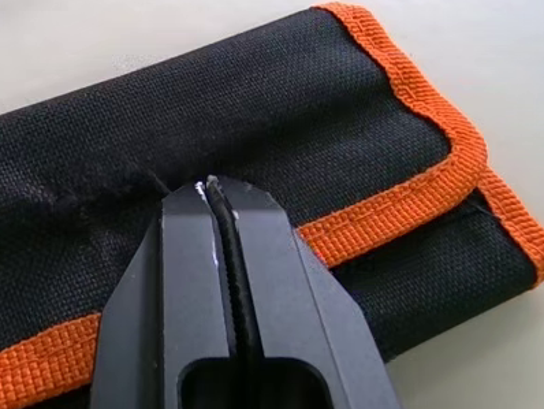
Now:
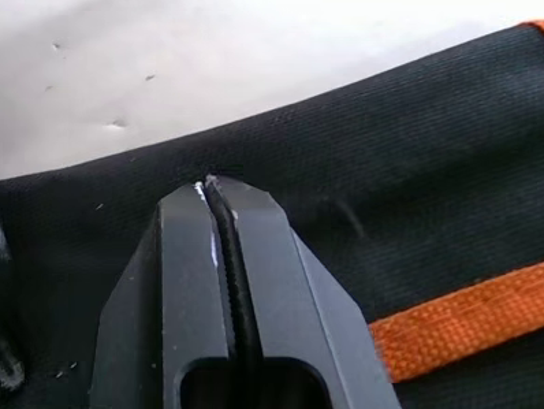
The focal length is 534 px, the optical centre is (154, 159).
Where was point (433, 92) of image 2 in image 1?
[276, 63]
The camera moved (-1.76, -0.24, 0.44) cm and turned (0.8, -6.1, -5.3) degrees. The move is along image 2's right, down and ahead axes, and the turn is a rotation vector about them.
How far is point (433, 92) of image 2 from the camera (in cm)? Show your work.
In image 1: (276, 63)
Lens distortion: small
Without the rotation = (276, 63) rotated by (-0.8, 6.1, 5.3) degrees = (345, 82)
Parallax in x = 345 - 433 = -88 px
Pixels from centre = 345 - 154 = 191 px
Depth = (focal length * move right - pixels from centre * move ahead) / parallax = (534 * (-1.76) - 191 * 0.44) / (-88) = (-939.84 - 84.04) / (-88) = -1023.88 / (-88) = 11.6 cm
